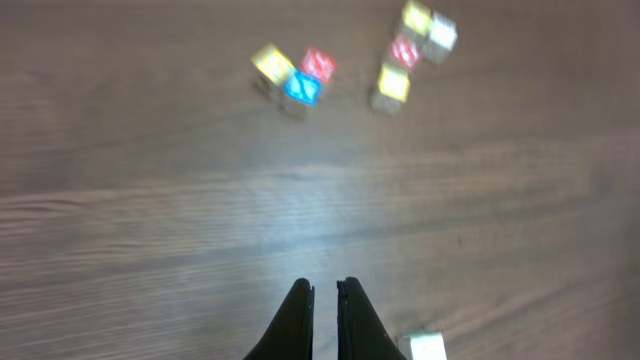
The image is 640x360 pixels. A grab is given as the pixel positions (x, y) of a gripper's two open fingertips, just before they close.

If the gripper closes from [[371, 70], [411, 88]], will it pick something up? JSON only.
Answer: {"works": true}

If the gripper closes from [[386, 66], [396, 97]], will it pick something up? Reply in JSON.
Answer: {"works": false, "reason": "too_narrow"}

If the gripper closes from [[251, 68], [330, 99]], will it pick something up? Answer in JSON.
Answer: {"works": true}

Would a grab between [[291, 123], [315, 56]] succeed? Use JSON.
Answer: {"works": true}

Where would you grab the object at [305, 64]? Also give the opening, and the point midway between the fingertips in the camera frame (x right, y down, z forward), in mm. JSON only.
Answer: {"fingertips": [[251, 73], [333, 90]], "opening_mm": 90, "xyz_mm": [-30, -107, 349]}

